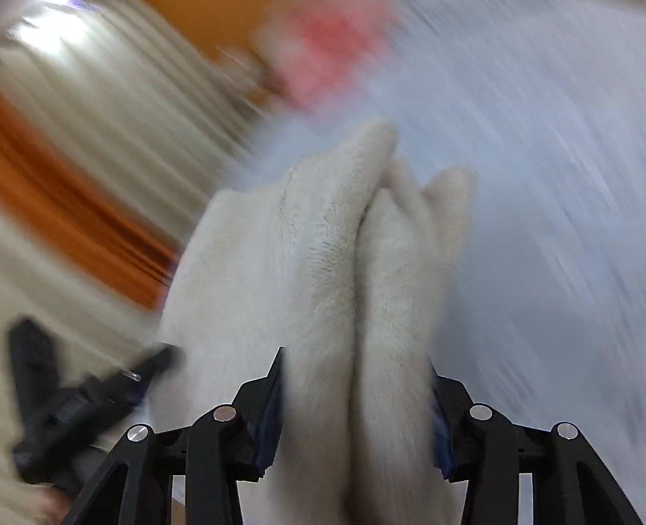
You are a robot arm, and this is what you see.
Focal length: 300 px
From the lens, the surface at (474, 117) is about 474mm away.
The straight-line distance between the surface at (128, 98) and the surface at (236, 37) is 964mm.
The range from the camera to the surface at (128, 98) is 1332mm.
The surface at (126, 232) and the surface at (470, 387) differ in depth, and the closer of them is the surface at (470, 387).
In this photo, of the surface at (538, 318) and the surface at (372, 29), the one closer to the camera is the surface at (538, 318).
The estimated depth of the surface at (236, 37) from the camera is 1762mm.
